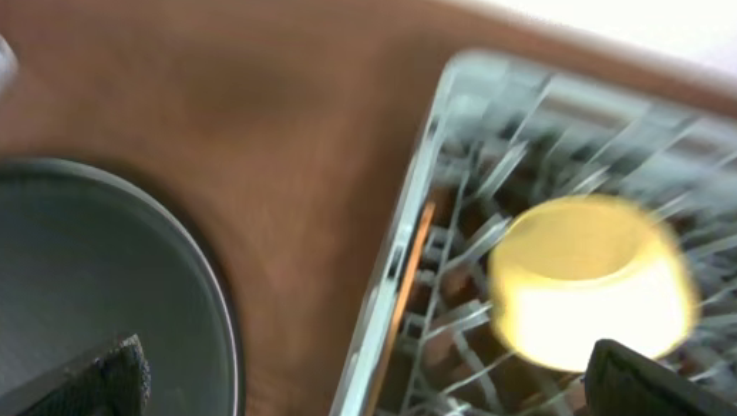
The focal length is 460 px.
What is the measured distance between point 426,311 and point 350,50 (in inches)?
9.90

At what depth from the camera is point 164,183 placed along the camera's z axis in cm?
38.3

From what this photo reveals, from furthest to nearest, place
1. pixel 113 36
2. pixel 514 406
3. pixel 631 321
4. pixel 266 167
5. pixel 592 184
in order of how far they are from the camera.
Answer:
1. pixel 113 36
2. pixel 266 167
3. pixel 592 184
4. pixel 514 406
5. pixel 631 321

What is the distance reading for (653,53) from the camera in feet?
1.456

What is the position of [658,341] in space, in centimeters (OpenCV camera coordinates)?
(15.4, 7.1, 24.8)

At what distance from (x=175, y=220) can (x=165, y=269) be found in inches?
1.56

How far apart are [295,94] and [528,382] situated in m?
0.302

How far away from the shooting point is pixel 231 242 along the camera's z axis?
1.211ft

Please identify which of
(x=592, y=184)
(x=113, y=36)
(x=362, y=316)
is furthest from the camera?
(x=113, y=36)

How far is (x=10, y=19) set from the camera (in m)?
0.431

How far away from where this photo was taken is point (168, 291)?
0.350 m

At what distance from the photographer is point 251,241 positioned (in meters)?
0.370

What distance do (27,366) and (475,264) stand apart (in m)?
0.333

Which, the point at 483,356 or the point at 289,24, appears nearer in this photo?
the point at 483,356

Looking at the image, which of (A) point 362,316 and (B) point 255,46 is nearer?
(A) point 362,316

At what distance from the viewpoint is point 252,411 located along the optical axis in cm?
33.0

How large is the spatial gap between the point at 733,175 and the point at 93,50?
540 mm

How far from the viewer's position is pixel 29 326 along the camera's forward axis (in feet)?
1.108

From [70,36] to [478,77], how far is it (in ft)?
1.261

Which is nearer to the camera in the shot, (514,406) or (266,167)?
(514,406)

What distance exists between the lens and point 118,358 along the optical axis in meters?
0.086

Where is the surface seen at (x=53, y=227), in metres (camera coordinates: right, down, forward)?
(-0.250, 0.015, 0.362)

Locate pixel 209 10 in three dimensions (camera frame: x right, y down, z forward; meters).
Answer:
(-0.156, -0.194, 0.445)
